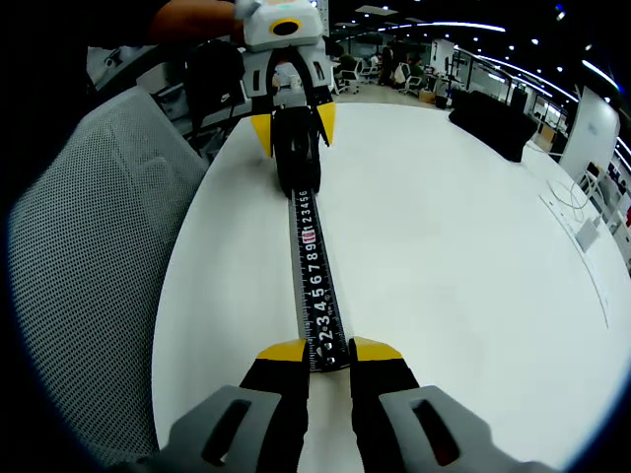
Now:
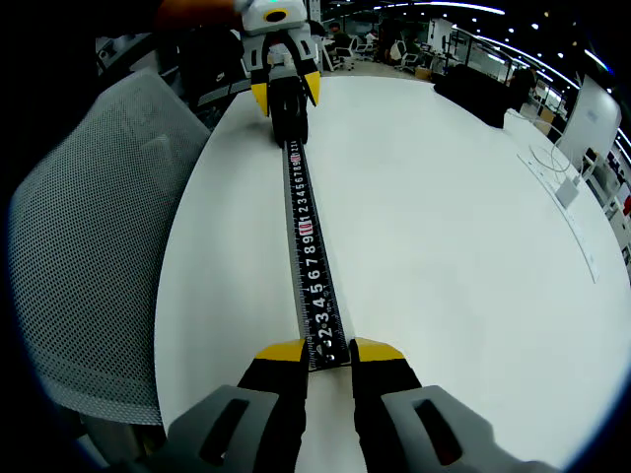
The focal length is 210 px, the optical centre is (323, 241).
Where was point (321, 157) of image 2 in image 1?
[337, 212]
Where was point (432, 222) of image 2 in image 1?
[465, 301]
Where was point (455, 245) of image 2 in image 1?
[486, 327]
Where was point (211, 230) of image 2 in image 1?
[205, 305]
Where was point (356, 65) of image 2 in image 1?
[361, 88]
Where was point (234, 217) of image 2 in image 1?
[231, 292]
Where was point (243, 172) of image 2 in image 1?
[241, 228]
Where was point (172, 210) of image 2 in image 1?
[161, 262]
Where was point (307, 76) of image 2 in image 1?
[319, 108]
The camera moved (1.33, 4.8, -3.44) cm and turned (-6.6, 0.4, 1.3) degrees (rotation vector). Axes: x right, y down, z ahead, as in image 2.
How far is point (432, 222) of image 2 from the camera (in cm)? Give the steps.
Match in image 1: (465, 301)
Lens distortion: too large to triangulate
Depth by eye: about 17.5 cm
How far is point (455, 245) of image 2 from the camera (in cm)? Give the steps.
Match in image 1: (486, 327)
Lens distortion: too large to triangulate
Depth by eye: about 16.0 cm
